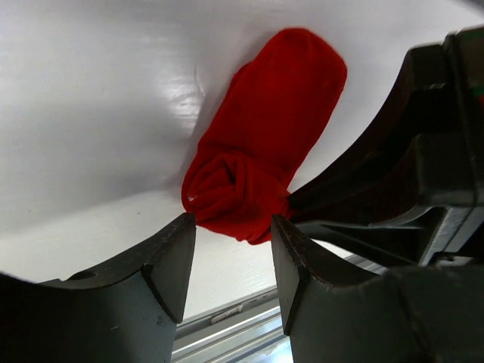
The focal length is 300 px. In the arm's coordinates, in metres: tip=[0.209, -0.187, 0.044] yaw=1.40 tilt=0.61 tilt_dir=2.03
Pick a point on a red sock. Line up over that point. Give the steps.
Red sock: pixel (273, 115)
Going straight down, the gripper lands at: (228, 212)
Gap right in the picture ≈ 0.042 m
Gap up in the picture ≈ 0.039 m
Picture right, in the arm's axes = (cos(yaw), sin(yaw)) = (cos(1.40), sin(1.40)) = (0.170, 0.985)
Picture up, in the arm's axes = (-sin(yaw), cos(yaw)) = (-0.985, 0.170)
Move = gap right × picture right + gap up × picture up = 0.042 × (0.170, 0.985) + 0.039 × (-0.985, 0.170) = (-0.031, 0.048) m
Goal = tip + move = (0.209, -0.187) + (-0.031, 0.048) = (0.178, -0.139) m
Length of the move = √((-0.031)² + 0.048²) = 0.057 m
Already lined up (within 0.02 m)? 0.057 ≥ 0.02, so no
